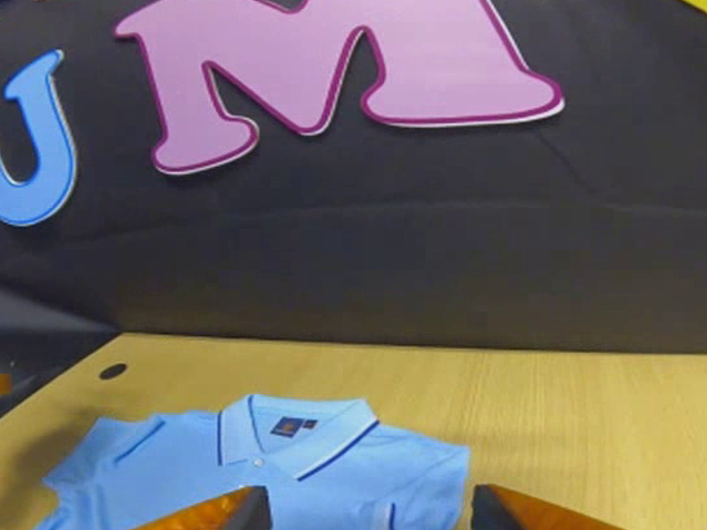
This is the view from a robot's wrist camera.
I want the one farther from the camera, the point at <370, 175> or the sleeve at <422, 516>.
Answer: the point at <370, 175>
Estimate the distance between the camera and the point at <630, 274>. Answer in meters.
Answer: 0.380 m
Tell me how far into the scene the point at <451, 341> sits, measured from the camera. Answer in meters.
Answer: 0.506 m
Measure the straight-line distance from the sleeve at <422, 516> to the point at <374, 451>. Answer in meters.
Answer: 0.091 m
I need the depth offset of the point at <212, 303> relative to the point at <670, 371>, please. Answer in meters.
Answer: 0.194 m
If I'm looking through this camera, how far away is the point at <211, 471>? Answer in meters.
Answer: 0.339 m
Determine whether the point at <374, 451> is located at a distance greater than 0.2 m from the camera.
Answer: yes
